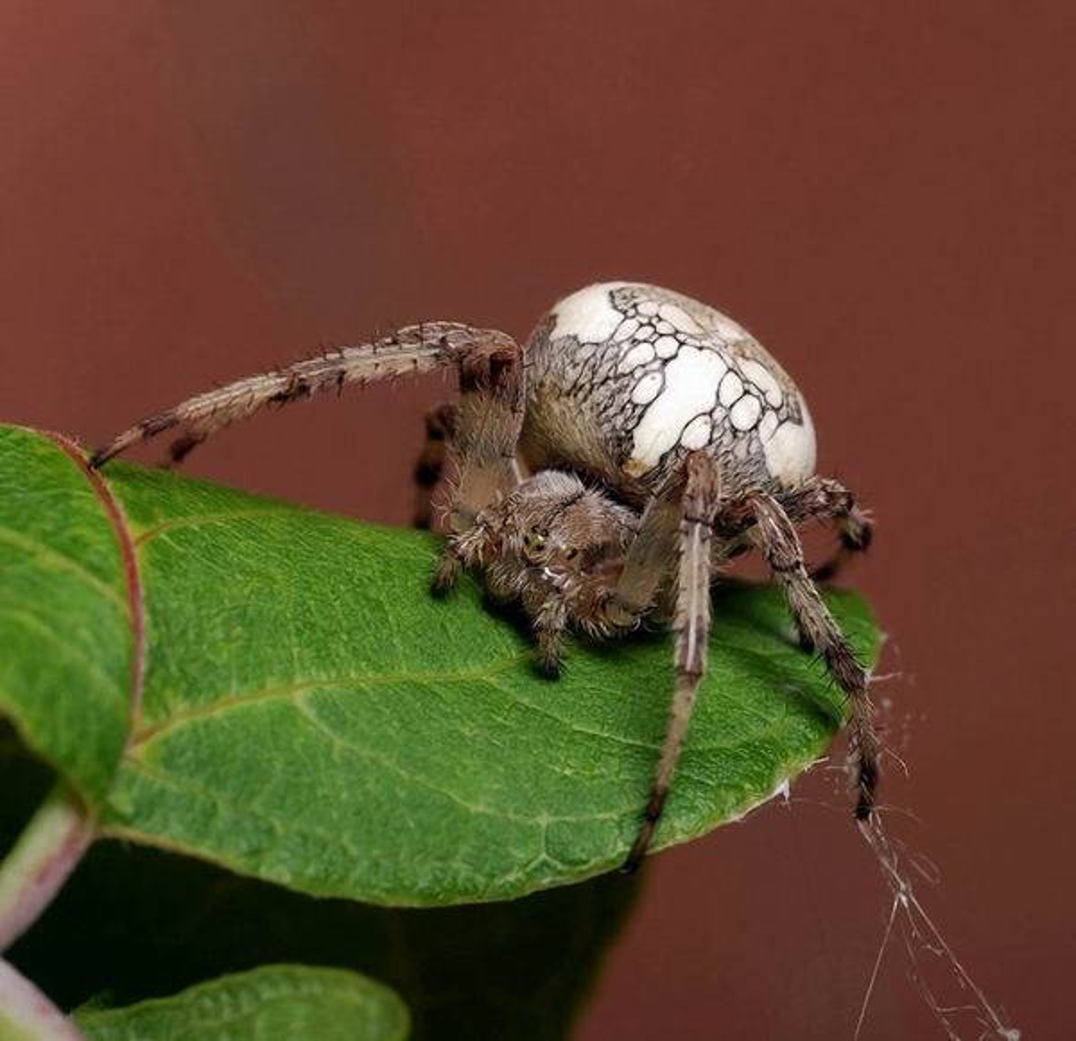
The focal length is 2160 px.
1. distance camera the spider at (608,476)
7.7 cm
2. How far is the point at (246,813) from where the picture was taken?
5.3 cm
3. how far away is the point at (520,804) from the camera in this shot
5.8 cm
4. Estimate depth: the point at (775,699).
6.8 cm
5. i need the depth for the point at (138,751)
5.2 cm
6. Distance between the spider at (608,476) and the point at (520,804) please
2.2 cm
